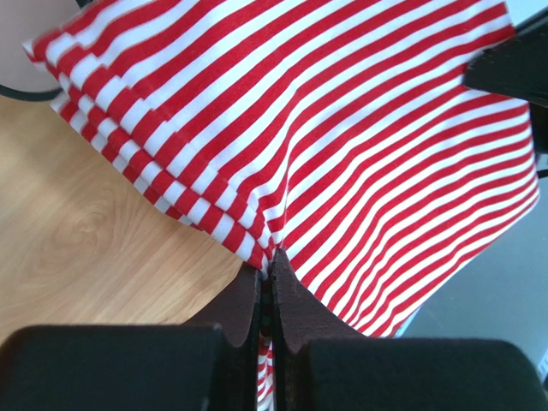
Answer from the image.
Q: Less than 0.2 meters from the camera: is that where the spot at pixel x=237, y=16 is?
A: Yes
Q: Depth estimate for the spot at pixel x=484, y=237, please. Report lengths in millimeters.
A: 210 millimeters
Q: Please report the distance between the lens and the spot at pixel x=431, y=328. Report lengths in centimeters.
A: 40.5 centimeters
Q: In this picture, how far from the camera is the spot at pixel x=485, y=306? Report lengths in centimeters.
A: 45.7 centimeters
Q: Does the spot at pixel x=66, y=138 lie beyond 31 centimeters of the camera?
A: No
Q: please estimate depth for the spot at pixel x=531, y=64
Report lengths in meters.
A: 0.155 meters
